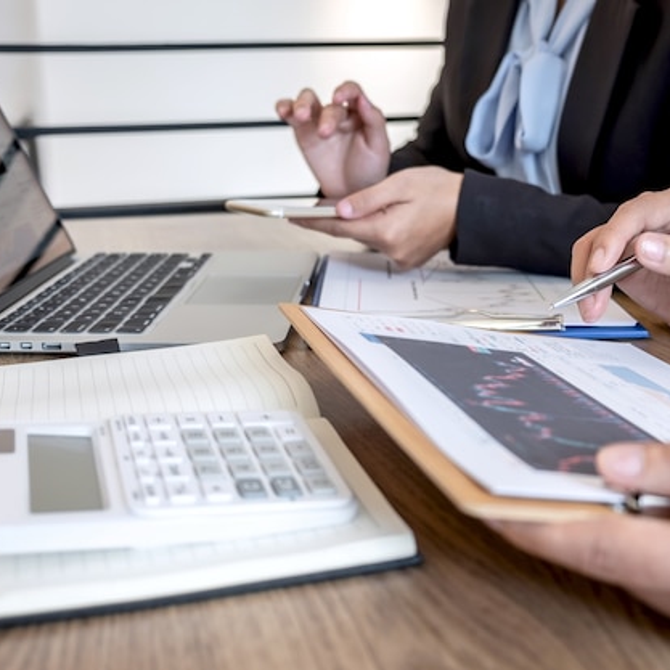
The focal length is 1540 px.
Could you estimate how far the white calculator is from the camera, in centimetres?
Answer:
Approximately 69.6 cm.
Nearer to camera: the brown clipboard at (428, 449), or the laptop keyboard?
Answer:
The brown clipboard.
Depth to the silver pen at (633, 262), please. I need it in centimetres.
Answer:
Approximately 94.8 cm.
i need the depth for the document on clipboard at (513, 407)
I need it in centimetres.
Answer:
Approximately 74.7 cm.
